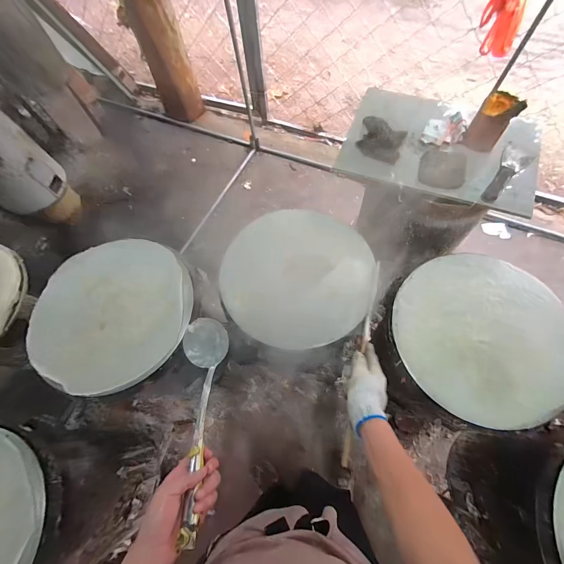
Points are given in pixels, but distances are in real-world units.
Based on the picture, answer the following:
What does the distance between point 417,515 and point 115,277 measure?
2.527ft

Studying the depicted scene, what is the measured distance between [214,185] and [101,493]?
198.1 centimetres

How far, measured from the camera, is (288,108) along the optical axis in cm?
235.9

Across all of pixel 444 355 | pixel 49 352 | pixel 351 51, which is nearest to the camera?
pixel 444 355

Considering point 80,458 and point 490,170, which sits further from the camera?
point 80,458

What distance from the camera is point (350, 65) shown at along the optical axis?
1.965 m

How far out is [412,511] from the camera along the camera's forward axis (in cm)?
36.4

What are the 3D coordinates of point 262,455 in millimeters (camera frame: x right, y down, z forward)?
(-86, 806, 1347)

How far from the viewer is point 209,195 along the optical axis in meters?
2.289

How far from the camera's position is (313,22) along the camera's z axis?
187.6cm

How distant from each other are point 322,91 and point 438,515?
259.6 centimetres

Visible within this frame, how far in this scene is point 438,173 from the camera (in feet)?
2.341

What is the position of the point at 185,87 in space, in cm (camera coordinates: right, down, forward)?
(-70.4, -143.0, 216.9)

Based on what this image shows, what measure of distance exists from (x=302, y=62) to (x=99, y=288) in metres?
2.266

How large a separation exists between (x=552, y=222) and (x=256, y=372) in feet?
6.326

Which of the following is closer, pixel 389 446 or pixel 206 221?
pixel 389 446

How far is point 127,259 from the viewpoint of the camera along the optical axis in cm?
75.8

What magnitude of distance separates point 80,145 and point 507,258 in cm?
308.4

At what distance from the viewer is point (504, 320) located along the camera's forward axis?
2.044 feet

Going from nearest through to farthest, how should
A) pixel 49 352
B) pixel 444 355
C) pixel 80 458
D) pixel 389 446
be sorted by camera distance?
pixel 389 446
pixel 444 355
pixel 49 352
pixel 80 458

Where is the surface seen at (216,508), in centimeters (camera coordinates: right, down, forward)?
(-28.2, 99.3, 128.0)

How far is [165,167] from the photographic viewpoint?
2.187 m
